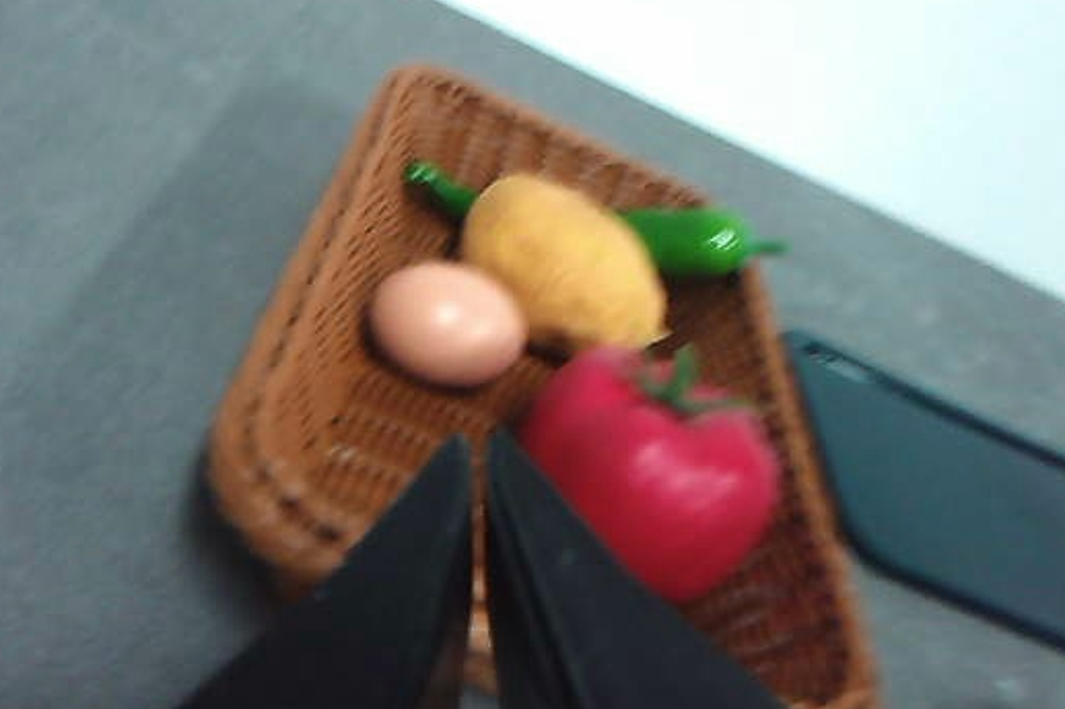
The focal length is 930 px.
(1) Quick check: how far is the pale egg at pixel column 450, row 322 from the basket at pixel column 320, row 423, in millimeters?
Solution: 57 mm
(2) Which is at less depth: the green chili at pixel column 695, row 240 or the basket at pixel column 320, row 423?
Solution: The basket
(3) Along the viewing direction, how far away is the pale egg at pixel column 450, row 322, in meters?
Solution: 0.328 m
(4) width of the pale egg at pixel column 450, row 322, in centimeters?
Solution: 5.9 cm
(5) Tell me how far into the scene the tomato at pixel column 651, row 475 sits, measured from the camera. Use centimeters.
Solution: 27.0 cm
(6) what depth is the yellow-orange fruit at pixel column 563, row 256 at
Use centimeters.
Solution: 36.6 cm
